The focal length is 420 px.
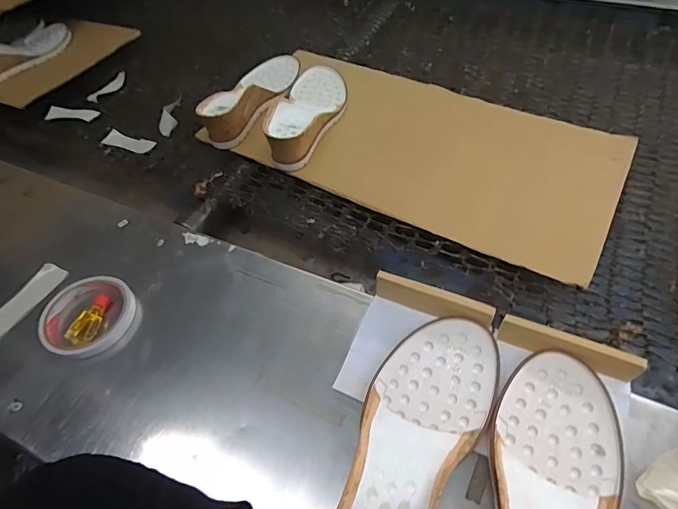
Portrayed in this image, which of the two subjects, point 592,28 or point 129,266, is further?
point 592,28

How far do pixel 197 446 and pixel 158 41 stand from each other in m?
0.808

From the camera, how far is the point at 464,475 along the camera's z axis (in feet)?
1.055

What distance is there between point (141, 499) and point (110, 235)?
0.300m

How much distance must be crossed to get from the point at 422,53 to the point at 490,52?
4.68 inches

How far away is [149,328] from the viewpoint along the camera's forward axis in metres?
0.430

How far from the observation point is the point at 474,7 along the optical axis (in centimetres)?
87.0

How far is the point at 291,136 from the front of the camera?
546 millimetres

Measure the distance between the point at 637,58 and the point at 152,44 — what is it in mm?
877

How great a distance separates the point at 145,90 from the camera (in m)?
0.778

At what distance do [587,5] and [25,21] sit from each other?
1.088 m

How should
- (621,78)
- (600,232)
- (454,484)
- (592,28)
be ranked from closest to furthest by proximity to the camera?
(454,484) < (600,232) < (621,78) < (592,28)

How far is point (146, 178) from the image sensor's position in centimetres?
60.6

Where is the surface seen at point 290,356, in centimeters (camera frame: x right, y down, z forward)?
(-4.6, 9.6, 39.3)

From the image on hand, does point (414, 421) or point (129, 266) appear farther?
point (129, 266)

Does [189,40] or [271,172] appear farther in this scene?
[189,40]

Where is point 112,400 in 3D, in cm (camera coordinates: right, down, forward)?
(-20.7, 13.4, 38.0)

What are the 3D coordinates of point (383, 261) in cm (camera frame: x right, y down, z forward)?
(5.8, 1.1, 55.3)

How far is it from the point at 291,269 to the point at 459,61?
1.745ft

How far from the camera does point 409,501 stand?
27.9 centimetres

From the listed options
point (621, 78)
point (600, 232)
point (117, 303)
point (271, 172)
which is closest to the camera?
point (117, 303)

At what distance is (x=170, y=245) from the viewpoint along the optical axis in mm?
499

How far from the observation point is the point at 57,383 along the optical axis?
39.3 cm
